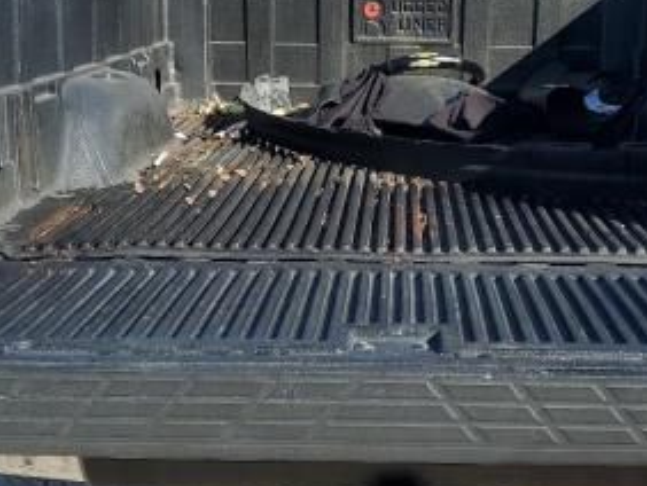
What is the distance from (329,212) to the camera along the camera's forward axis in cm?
311

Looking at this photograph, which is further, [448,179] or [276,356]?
[448,179]

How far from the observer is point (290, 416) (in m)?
1.89

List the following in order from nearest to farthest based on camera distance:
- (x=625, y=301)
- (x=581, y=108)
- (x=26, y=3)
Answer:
(x=625, y=301) → (x=26, y=3) → (x=581, y=108)

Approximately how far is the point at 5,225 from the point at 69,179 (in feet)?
1.49

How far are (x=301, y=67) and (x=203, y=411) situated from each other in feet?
9.57

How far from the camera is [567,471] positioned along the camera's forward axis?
2.09 metres

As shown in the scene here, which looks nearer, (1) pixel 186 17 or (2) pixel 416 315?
(2) pixel 416 315

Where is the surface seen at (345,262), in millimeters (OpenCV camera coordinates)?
(53, 45, 2540)

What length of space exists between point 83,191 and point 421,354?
5.28ft

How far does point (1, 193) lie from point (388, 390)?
138cm

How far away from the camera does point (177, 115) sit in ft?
14.8

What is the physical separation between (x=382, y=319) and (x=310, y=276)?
0.33 m

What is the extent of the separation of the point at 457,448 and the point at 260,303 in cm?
56

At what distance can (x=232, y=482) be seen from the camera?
2189 mm

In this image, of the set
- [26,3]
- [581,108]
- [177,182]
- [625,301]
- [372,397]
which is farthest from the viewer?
[581,108]

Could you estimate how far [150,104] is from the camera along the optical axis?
3779 millimetres

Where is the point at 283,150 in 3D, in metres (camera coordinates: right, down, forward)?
(-0.15, -0.35, 4.03)

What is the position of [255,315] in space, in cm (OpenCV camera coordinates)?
(-13, 14, 217)

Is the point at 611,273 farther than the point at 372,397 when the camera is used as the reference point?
Yes

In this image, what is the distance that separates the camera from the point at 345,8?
4514 millimetres

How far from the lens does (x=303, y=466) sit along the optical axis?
2093 mm

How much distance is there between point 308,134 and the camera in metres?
3.92
